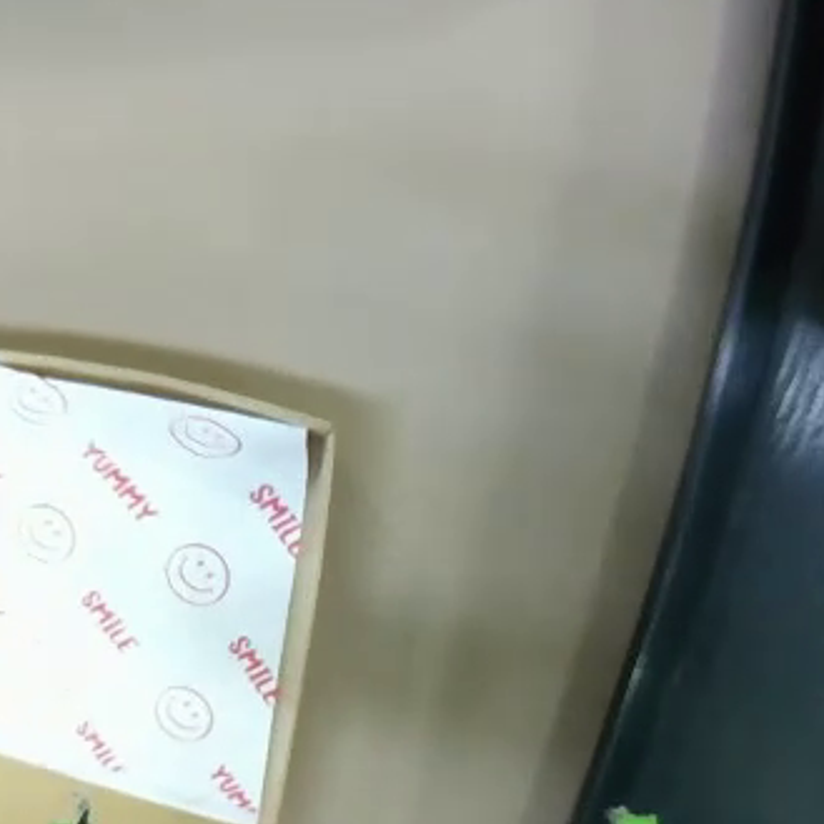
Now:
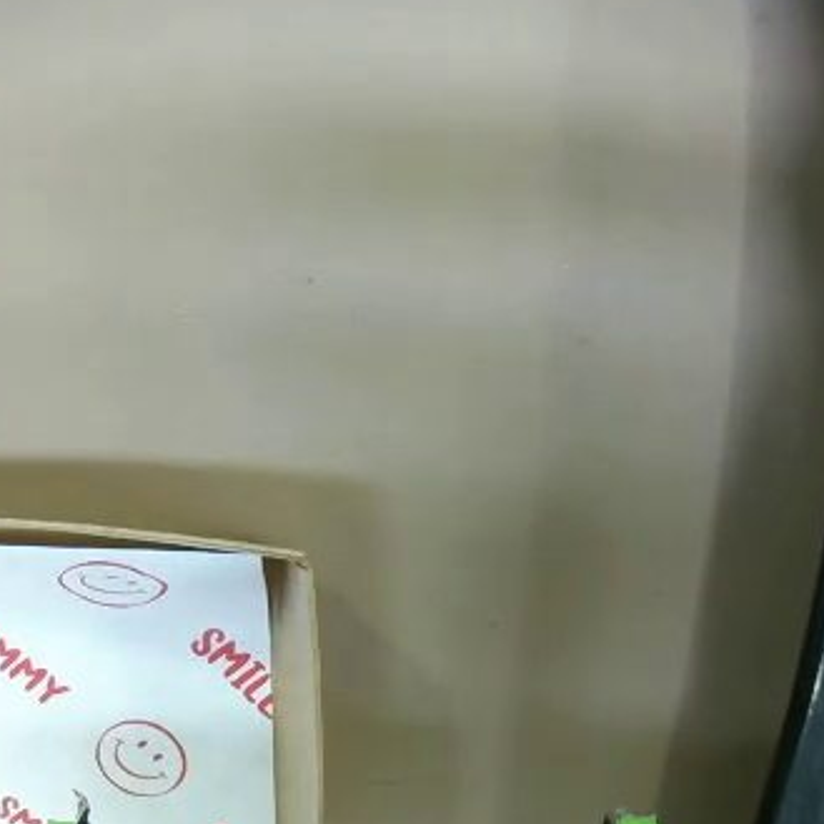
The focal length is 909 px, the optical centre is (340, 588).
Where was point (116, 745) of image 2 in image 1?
[182, 561]
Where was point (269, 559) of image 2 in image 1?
[312, 433]
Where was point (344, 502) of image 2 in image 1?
[370, 411]
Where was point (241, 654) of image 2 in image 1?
[282, 507]
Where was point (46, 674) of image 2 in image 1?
[144, 499]
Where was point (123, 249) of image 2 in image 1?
[253, 218]
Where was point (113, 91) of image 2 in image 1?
[263, 112]
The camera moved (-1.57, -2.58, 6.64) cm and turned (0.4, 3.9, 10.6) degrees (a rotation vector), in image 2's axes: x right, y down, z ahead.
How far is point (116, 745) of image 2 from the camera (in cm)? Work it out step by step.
Same point in image 1: (182, 561)
Lens distortion: small
Corrected for the turn = (182, 561) rotated by (-0.4, -3.9, -10.6) degrees = (116, 603)
Parallax in y = 603 - 745 = -142 px
Pixels from centre = 603 - 588 = 15 px
Depth = (focal length * move down - pixels from centre * move ahead) / parallax = (909 * (-2.58) - 15 * 6.64) / (-142) = (-2345.22 - 99.6) / (-142) = -2444.82 / (-142) = 17.2 cm
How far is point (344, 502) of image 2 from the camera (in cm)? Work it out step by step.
Same point in image 1: (370, 411)
Lens distortion: small
Corrected for the turn = (370, 411) rotated by (-0.4, -3.9, -10.6) degrees = (276, 421)
Parallax in y = 421 - 502 = -81 px
Pixels from centre = 421 - 588 = -167 px
Depth = (focal length * move down - pixels from centre * move ahead) / parallax = (909 * (-2.58) - (-167) * 6.64) / (-81) = (-2345.22 - (-1108.88)) / (-81) = -1236.34 / (-81) = 15.3 cm
